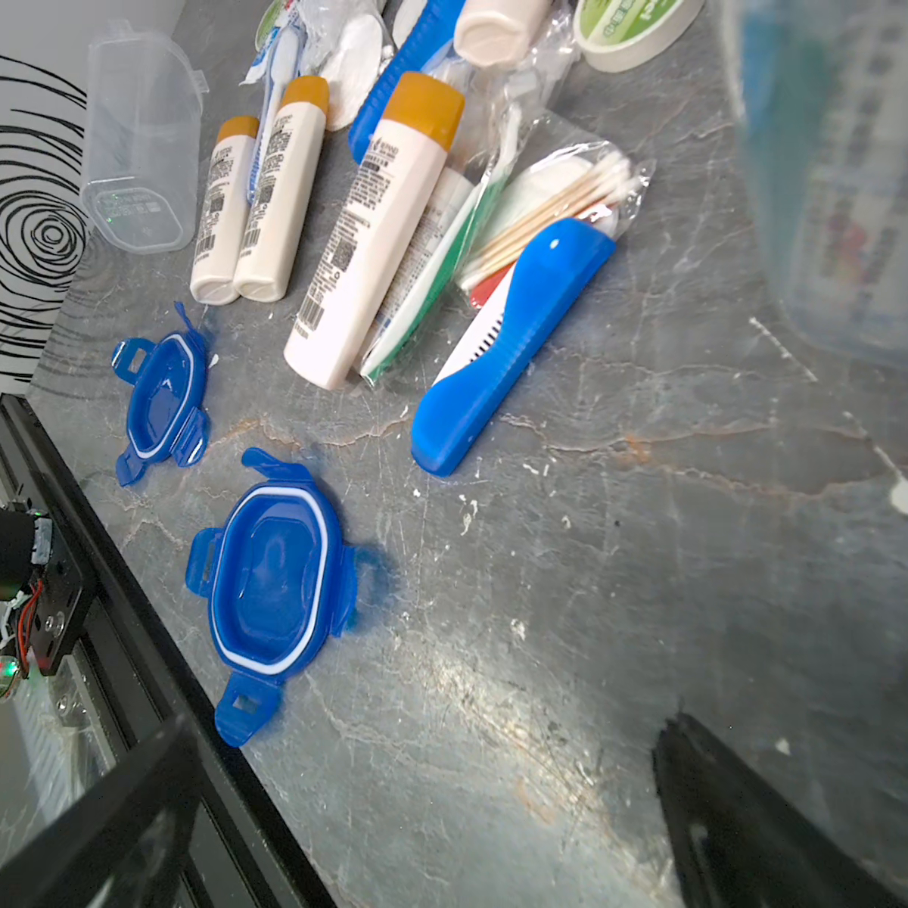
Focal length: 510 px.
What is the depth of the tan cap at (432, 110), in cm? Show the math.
True size ≈ 2.8 cm
Edge pixels: (394, 90), (458, 123)
Size in pixels = sqrt((458 - 394)^2 + (123 - 90)^2) = 72 px
Depth = focal length * true size / size in pixels = 510 * 2.8 / 72 = 19.8 cm
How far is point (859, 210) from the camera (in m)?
0.08
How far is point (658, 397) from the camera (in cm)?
15.4
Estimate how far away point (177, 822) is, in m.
0.09
